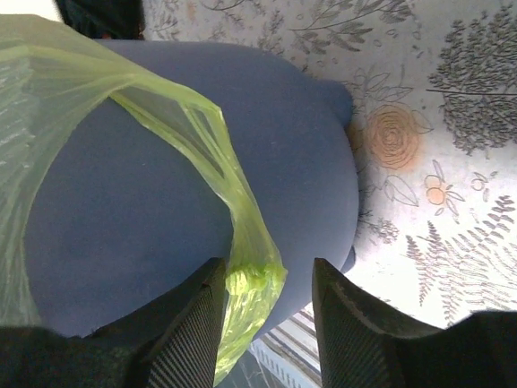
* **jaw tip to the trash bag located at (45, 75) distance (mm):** 101
